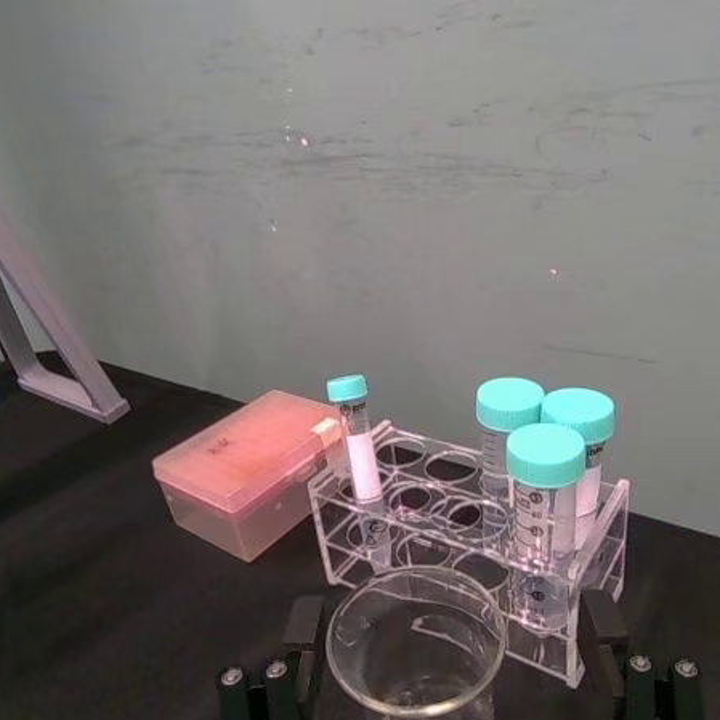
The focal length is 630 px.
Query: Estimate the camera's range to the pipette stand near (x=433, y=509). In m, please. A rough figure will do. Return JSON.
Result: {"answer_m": 0.40}
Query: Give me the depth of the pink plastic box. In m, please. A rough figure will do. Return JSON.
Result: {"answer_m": 0.39}
